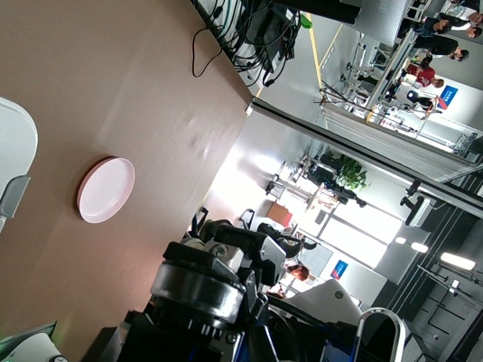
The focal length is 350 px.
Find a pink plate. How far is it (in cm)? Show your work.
Pixel: (106, 189)
Edge pixels: (85, 220), (125, 159)
Size in pixels = √((125 − 85)² + (220 − 159)²) = 73 px
Actual size ≈ 18.3 cm
Depth = focal length × actual size / size in pixels = 350 × 18.3 / 73 = 87.7 cm
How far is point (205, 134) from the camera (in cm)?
124.2
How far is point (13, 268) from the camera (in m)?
0.761
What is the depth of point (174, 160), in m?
1.142
